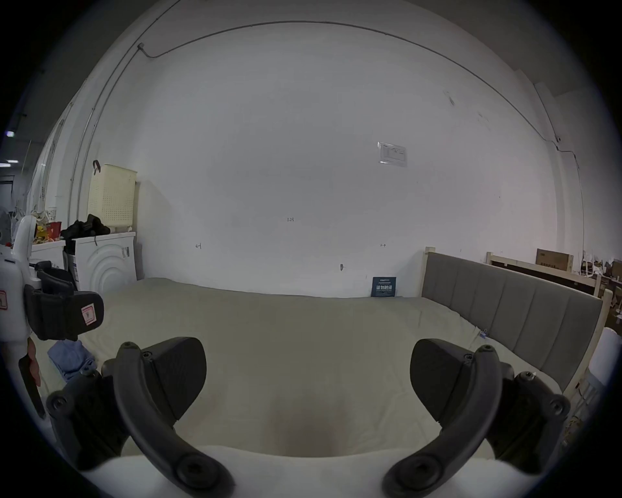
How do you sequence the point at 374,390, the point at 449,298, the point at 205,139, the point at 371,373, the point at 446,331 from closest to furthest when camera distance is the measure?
the point at 374,390 → the point at 371,373 → the point at 446,331 → the point at 449,298 → the point at 205,139

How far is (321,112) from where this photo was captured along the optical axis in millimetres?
1048

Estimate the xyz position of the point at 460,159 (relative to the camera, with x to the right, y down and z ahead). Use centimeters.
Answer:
(125.7, -75.7, 109.3)

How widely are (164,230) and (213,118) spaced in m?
0.920

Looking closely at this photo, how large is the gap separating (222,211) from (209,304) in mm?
600

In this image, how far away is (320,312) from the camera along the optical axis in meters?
0.868

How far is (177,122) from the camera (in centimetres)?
101.5

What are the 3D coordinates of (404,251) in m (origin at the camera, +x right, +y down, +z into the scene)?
(0.637, 0.013, 1.155)

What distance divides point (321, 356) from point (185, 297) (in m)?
0.805

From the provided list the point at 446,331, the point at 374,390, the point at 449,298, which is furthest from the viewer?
the point at 449,298

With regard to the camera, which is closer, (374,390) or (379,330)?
(374,390)

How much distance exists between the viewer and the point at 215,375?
384 millimetres

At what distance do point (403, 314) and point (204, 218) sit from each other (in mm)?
1340

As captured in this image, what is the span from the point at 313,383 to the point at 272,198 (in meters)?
1.002

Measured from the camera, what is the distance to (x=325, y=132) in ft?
3.502

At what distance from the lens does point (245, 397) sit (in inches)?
13.21

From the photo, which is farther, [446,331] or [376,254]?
[376,254]

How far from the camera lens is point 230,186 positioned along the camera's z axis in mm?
1090

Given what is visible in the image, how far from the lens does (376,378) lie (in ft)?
1.377

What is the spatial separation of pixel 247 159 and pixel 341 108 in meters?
0.752

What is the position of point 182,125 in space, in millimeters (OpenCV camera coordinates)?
(-1042, -1001, 1022)

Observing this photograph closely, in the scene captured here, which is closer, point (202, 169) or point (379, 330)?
point (379, 330)

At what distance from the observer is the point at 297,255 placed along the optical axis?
1143 millimetres
